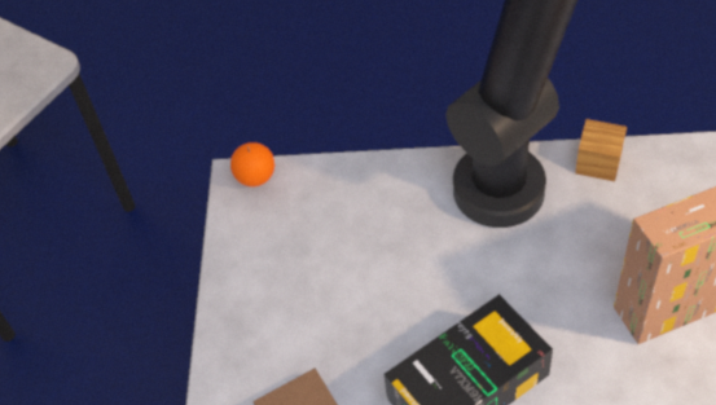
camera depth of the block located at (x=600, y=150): 1.34 meters
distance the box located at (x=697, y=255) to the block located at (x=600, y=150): 0.27 meters
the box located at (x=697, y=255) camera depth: 1.10 meters
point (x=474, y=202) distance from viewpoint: 1.33 meters
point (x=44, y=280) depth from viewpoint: 2.17 meters
